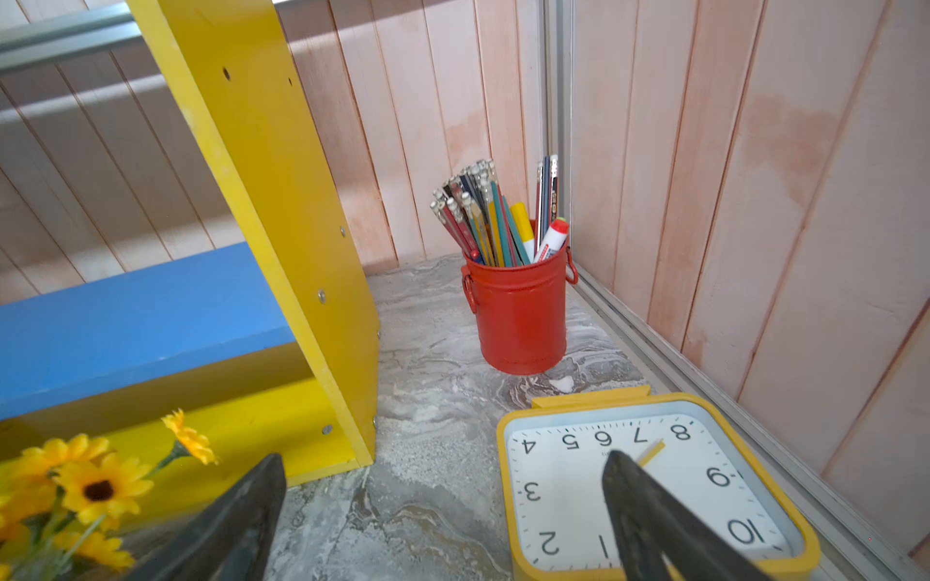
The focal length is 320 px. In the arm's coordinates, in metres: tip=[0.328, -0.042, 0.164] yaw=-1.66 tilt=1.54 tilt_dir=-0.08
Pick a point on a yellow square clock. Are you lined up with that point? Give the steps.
Yellow square clock: pixel (574, 492)
Where the gripper would land if it went straight down: below the image
Offset right in the image ≈ 0.055 m
Offset up in the image ≈ 0.063 m
Image right, in the arm's axes = (cos(yaw), sin(yaw)) = (cos(-1.66), sin(-1.66)) = (-0.089, -0.996)
Image up, in the arm's axes = (-sin(yaw), cos(yaw)) = (0.996, -0.089)
Move = offset right × image right + offset up × image up = 0.055 × (-0.089, -0.996) + 0.063 × (0.996, -0.089) = (0.058, -0.060) m
New position = tip + move = (0.328, -0.042) + (0.058, -0.060) = (0.386, -0.102) m
Distance to move = √(0.058² + (-0.060)²) = 0.083 m
Lined up (within 0.02 m)? 0.083 ≥ 0.02, so no
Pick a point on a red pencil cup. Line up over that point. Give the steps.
Red pencil cup: pixel (520, 317)
Where the gripper would land if it went straight down: below the image
Offset right in the image ≈ 0.049 m
Offset up in the image ≈ 0.186 m
Image right, in the arm's axes = (cos(yaw), sin(yaw)) = (cos(-1.66), sin(-1.66)) = (-0.089, -0.996)
Image up, in the arm's axes = (-sin(yaw), cos(yaw)) = (0.996, -0.089)
Move = offset right × image right + offset up × image up = 0.049 × (-0.089, -0.996) + 0.186 × (0.996, -0.089) = (0.181, -0.065) m
New position = tip + move = (0.328, -0.042) + (0.181, -0.065) = (0.509, -0.107) m
Distance to move = √(0.181² + (-0.065)²) = 0.192 m
Lined up to begin with (within 0.02 m)? 0.192 ≥ 0.02, so no
